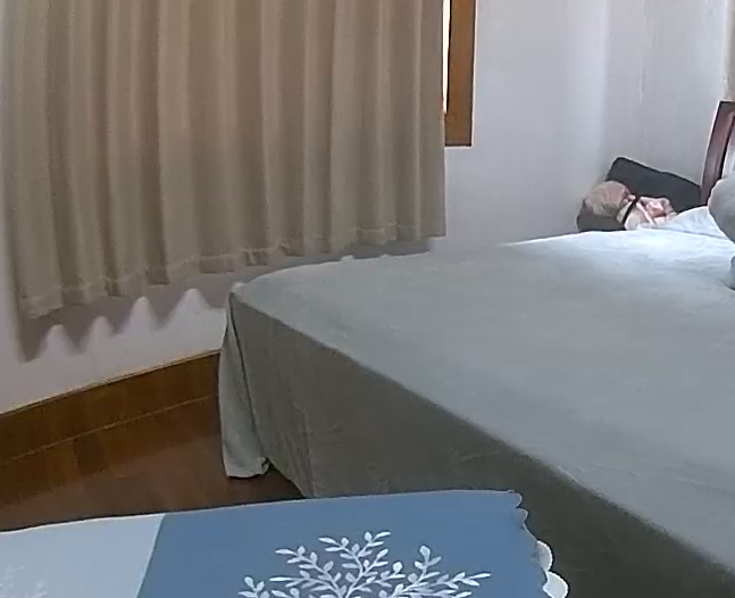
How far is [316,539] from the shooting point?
0.554 m

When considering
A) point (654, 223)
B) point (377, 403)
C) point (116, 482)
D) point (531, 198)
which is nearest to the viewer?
point (377, 403)

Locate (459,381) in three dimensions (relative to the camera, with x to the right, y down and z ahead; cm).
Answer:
(14.0, 12.5, 104.8)

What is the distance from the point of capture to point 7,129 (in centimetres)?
191.7

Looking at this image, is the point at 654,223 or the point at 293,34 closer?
the point at 293,34

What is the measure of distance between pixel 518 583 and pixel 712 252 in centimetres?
184.3

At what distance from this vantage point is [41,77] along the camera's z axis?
75.22 inches

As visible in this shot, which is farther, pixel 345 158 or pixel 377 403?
pixel 345 158

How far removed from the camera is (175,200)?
216.2cm

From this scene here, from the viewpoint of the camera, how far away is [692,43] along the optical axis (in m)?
2.781

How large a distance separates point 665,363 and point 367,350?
0.525m

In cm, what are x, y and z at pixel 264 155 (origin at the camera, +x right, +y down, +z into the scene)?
(-35.2, -47.8, 225.9)

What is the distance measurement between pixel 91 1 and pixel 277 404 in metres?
1.397

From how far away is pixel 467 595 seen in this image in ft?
1.523

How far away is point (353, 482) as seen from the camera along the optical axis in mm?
1320

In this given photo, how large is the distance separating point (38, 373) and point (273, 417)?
93.5cm

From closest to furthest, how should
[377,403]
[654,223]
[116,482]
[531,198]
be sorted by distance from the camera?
[377,403] < [116,482] < [654,223] < [531,198]

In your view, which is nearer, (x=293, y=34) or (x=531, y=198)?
(x=293, y=34)

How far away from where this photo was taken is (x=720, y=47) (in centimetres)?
264.4

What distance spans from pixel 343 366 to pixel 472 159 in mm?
1676

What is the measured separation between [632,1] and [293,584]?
323.3 centimetres

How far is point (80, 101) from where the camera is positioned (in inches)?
77.14

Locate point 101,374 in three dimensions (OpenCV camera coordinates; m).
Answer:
(-0.889, 0.196, 2.199)
